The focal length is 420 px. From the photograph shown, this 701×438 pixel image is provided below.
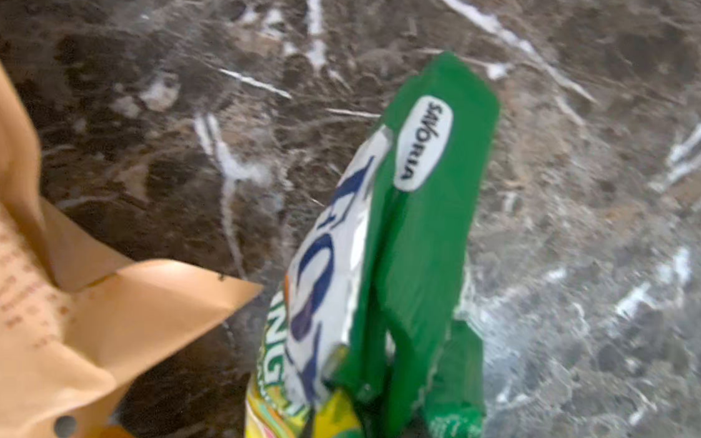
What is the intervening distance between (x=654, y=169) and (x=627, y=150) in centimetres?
1.6

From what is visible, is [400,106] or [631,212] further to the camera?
[631,212]

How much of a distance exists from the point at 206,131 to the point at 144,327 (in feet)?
0.247

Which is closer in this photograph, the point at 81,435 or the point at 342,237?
the point at 342,237

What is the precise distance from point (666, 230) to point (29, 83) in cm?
28.8

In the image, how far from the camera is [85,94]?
171 millimetres

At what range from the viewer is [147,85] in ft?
0.563

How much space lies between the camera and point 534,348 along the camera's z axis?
0.674ft

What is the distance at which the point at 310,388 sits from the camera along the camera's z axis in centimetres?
8.2

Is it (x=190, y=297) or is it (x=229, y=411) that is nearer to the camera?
(x=190, y=297)

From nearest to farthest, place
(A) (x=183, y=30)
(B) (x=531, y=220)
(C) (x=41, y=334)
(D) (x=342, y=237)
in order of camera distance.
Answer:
(D) (x=342, y=237) < (C) (x=41, y=334) < (A) (x=183, y=30) < (B) (x=531, y=220)

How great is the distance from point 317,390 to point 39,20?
0.178 m

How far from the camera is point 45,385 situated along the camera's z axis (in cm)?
14.3

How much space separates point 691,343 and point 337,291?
0.220 metres

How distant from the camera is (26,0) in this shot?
0.163 metres

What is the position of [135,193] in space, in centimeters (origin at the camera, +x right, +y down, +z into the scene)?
(-9.0, -1.1, 18.0)

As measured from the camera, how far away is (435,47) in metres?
0.174

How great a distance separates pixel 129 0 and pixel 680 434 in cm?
32.1

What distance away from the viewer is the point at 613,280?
0.200 meters

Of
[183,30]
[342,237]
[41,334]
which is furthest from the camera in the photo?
[183,30]

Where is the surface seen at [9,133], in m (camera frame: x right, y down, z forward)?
(-0.103, -0.025, 0.129)

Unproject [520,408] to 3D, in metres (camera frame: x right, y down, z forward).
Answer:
(0.083, 0.084, 0.211)

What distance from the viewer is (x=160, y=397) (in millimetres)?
200
